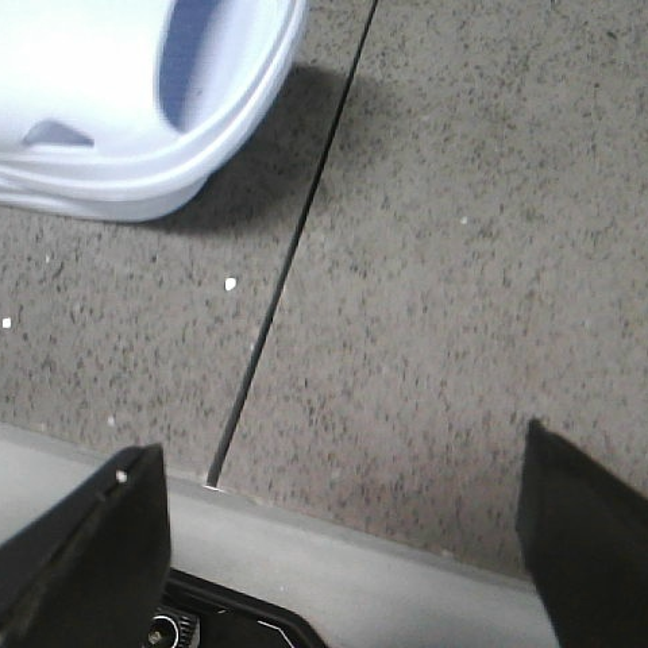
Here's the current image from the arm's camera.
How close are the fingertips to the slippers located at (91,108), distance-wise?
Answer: 0.193 m.
